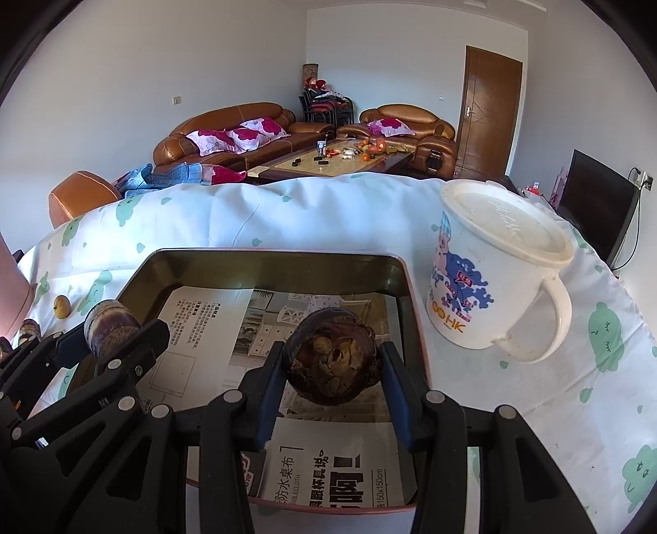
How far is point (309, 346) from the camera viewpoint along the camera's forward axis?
98 mm

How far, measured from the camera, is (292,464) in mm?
107

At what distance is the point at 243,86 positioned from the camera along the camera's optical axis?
2414 mm

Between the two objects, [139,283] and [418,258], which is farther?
[418,258]

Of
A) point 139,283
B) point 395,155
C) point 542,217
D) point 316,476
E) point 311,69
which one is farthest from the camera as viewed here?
point 311,69

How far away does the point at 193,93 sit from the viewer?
1891 millimetres

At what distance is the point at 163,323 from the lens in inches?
4.58

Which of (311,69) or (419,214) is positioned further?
(311,69)

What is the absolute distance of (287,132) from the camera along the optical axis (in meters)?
2.82

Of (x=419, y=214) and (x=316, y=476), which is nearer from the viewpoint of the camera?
(x=316, y=476)

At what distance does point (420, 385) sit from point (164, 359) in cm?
17.3

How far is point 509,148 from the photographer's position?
2800mm

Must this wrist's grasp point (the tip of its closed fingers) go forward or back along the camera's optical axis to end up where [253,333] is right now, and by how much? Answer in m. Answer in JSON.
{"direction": "forward", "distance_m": 0.044}

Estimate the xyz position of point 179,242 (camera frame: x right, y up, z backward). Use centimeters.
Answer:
(-15.3, 4.1, -21.9)

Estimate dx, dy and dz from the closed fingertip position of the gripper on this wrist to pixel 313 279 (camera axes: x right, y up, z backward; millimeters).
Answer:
(-15, 39, -61)

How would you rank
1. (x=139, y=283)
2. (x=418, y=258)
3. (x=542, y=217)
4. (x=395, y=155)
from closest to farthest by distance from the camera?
(x=542, y=217) → (x=139, y=283) → (x=418, y=258) → (x=395, y=155)

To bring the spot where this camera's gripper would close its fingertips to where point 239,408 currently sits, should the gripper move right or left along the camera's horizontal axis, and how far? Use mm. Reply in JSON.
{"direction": "left", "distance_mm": 31}

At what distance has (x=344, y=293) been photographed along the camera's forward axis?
7.88 inches

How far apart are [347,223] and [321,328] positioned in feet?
0.46

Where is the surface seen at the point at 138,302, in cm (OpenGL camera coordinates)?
(-15.3, -1.6, -15.7)

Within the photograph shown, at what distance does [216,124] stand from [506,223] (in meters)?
2.93

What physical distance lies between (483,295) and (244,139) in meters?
2.60

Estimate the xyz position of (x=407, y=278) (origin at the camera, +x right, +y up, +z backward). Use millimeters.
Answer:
(47, 3, -152)

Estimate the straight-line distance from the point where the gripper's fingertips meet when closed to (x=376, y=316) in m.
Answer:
0.06

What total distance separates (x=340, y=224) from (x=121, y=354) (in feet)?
0.63

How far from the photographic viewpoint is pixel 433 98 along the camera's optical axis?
9.322ft

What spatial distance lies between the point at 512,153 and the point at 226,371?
4456mm
